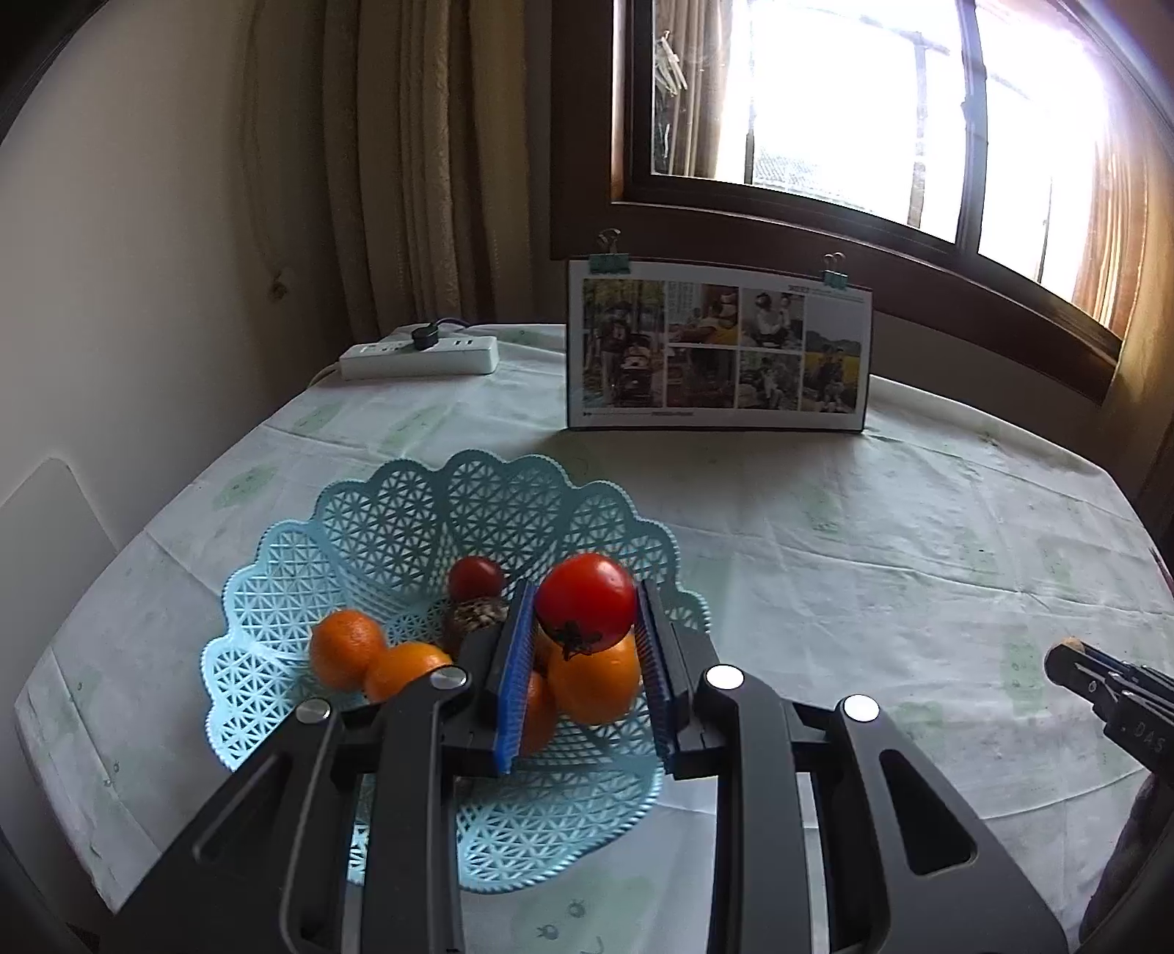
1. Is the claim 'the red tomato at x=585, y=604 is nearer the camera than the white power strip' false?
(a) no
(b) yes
a
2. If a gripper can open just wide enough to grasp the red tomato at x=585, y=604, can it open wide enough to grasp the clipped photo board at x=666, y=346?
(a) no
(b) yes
a
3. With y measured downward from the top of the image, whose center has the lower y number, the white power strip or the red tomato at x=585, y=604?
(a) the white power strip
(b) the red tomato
a
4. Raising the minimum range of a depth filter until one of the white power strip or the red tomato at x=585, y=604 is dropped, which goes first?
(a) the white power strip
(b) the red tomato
b
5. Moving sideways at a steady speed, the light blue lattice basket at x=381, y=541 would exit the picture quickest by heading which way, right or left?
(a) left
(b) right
a
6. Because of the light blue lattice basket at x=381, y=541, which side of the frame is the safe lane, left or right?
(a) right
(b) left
a
